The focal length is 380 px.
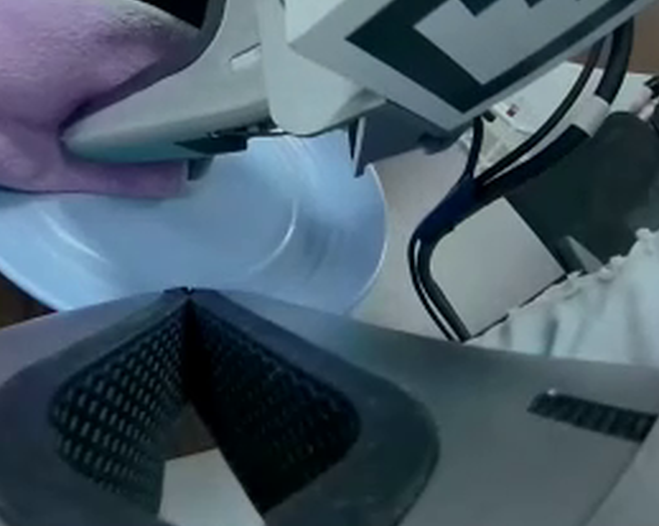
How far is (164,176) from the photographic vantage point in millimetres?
160

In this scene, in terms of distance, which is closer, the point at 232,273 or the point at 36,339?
the point at 36,339

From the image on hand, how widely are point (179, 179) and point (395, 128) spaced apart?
102 millimetres

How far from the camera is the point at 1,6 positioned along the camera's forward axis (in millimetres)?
79

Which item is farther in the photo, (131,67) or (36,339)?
(131,67)

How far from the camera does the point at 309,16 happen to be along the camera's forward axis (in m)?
0.061

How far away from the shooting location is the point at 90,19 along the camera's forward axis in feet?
0.318

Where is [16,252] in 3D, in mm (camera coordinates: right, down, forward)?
(-104, 5, 108)

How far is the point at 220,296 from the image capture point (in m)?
0.088

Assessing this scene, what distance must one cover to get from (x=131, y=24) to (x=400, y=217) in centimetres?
24.7

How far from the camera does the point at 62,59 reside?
9.8 centimetres

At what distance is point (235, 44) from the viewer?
4.01 inches

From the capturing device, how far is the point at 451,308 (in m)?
0.280

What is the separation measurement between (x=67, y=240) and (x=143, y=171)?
0.045m

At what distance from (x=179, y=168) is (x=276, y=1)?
3.68 inches

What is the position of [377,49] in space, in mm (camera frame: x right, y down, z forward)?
(12, -41, 72)

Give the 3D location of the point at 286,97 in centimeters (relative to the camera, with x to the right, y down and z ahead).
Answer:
(-1.0, -4.5, 10.1)

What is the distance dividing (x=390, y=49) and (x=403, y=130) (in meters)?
0.049

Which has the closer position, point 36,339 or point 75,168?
point 36,339

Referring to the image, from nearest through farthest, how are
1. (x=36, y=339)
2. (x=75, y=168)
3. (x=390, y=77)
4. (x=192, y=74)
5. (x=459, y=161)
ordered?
(x=36, y=339)
(x=390, y=77)
(x=192, y=74)
(x=75, y=168)
(x=459, y=161)

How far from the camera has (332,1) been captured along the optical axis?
0.058 m

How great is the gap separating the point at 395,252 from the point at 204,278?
0.147m

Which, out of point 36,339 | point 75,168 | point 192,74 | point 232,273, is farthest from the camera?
point 232,273
